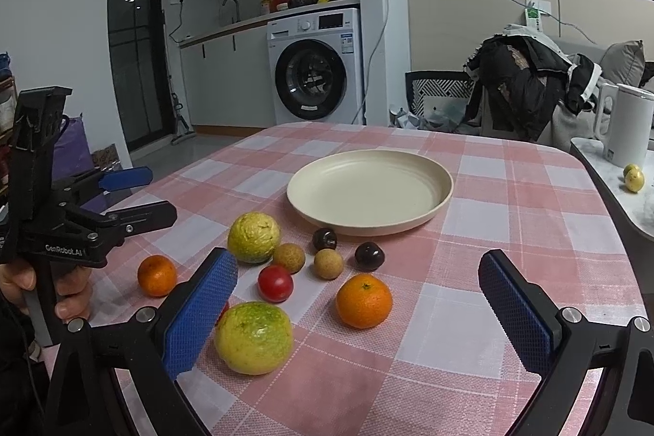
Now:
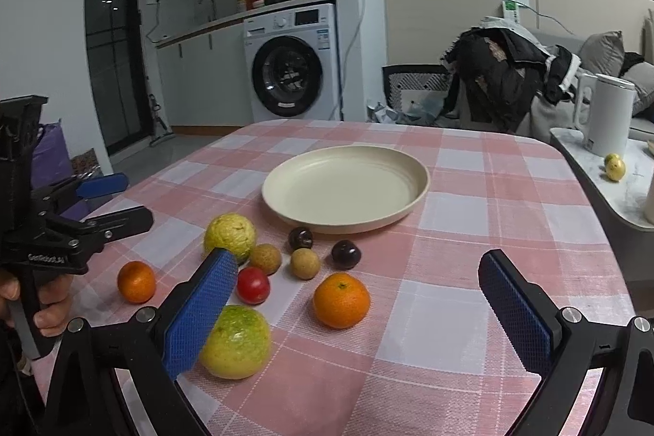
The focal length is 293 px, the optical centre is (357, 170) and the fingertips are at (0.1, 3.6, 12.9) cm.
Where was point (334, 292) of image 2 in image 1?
[357, 292]
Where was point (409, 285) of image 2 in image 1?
[431, 289]
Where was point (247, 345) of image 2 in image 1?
[270, 340]
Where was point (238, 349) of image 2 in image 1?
[261, 344]
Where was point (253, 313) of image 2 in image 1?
[276, 310]
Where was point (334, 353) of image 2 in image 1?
[354, 352]
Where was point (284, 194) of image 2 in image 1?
[309, 195]
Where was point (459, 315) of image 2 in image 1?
[478, 319]
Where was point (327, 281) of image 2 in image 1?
[350, 282]
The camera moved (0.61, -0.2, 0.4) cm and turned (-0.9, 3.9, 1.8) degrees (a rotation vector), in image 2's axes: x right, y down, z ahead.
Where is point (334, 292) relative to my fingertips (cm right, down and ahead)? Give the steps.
Match in image 1: (357, 292)
Lens distortion: small
Corrected for the turn = (357, 292) rotated by (0.9, -3.9, -1.8) degrees = (341, 287)
Shift in x = 341 − 334 = 7 px, too small to triangulate
Depth ≈ 19.8 cm
Right of the camera ≈ -1.6 cm
Down from the camera ≈ 8.8 cm
From the fingertips = (right, down, depth) − fingertips = (-1.6, 8.8, 19.8) − (0.1, 3.6, 12.9) = (-1.7, 5.2, 6.9) cm
If I closed now, would that point be between the fingertips? no
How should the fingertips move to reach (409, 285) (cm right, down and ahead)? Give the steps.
Match in image 1: (431, 289)
Lens distortion: small
Corrected for the turn = (431, 289) rotated by (0.9, -3.9, -1.8) degrees = (413, 280)
Shift in y = 280 − 285 = -5 px, too small to triangulate
Depth ≈ 23.9 cm
Right of the camera ≈ 4.6 cm
Down from the camera ≈ 10.1 cm
From the fingertips = (right, down, depth) − fingertips = (4.6, 10.1, 23.9) − (0.1, 3.6, 12.9) = (4.5, 6.5, 11.0) cm
If I closed now, would that point be between the fingertips? no
